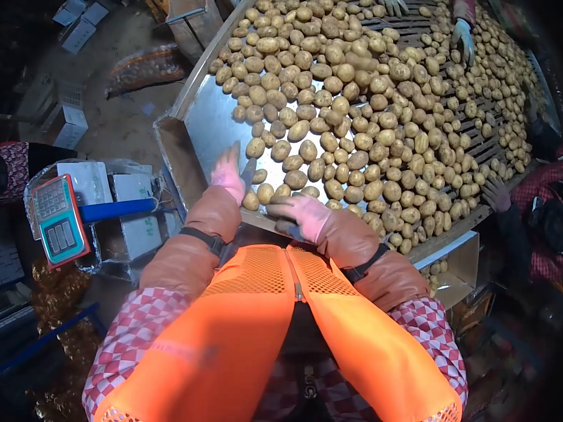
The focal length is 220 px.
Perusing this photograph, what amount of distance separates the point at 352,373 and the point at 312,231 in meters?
0.302

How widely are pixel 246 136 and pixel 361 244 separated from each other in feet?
1.289

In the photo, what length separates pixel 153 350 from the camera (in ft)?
0.464

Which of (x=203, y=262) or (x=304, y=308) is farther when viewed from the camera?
(x=203, y=262)

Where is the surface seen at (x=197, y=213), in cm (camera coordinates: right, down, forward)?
(-16.4, 0.6, 40.0)

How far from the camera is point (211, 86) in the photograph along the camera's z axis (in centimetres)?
52.0

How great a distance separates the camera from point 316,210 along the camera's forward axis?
1.421 ft

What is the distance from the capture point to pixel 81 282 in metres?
1.176

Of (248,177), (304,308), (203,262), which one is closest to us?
(304,308)

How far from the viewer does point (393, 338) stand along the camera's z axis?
180mm

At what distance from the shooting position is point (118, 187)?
73.4 centimetres

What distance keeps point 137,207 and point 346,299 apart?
981mm

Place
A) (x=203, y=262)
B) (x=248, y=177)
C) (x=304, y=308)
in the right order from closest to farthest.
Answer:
(x=304, y=308)
(x=203, y=262)
(x=248, y=177)

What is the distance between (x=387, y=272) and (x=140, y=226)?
39.75 inches

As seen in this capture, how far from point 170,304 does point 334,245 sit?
29.6cm

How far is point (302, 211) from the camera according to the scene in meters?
0.435

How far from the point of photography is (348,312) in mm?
222

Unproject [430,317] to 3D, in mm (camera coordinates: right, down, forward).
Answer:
(226, 156, 234)

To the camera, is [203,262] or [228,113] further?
[228,113]

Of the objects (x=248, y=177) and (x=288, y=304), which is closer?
(x=288, y=304)

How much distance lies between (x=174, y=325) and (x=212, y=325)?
0.136ft

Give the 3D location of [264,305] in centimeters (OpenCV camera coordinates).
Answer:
(-1.7, 10.7, 22.8)

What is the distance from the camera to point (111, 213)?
0.689 metres
